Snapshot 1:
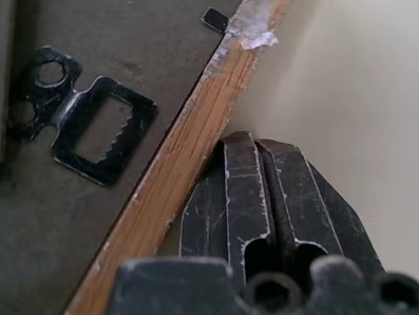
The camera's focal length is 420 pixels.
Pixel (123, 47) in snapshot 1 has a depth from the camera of 9.7 centimetres.
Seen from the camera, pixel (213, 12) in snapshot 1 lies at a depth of 10.1 centimetres.
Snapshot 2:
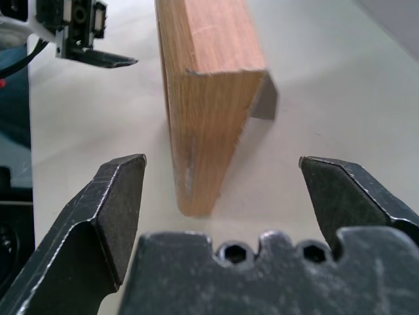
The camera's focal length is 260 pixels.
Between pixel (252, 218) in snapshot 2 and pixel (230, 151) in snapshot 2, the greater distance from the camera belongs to pixel (252, 218) in snapshot 2.
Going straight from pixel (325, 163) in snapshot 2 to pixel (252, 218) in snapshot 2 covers 12.1 centimetres.
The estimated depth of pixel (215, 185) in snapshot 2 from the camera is 15.4 centimetres.
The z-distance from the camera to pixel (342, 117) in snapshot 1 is 12.2 centimetres.
